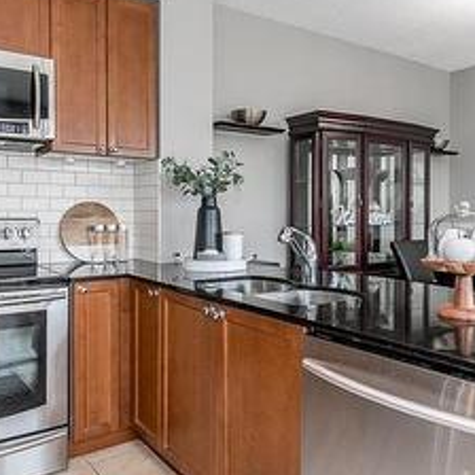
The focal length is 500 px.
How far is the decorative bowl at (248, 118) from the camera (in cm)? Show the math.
Opposite edges: (229, 114), (265, 118)
True size ≈ 26.2 cm
Size in the image = √((265 - 229)² + (118 - 114)²) = 36 px
Depth = focal length · true size / size in the image = 500 · 26.2 / 36 = 363.9 cm
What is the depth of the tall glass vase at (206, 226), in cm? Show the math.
Opposite edges: (208, 195), (207, 257)
True size ≈ 34.4 cm
Size in the image = √((208 - 207)² + (257 - 195)²) = 62 px
Depth = focal length · true size / size in the image = 500 · 34.4 / 62 = 277.4 cm
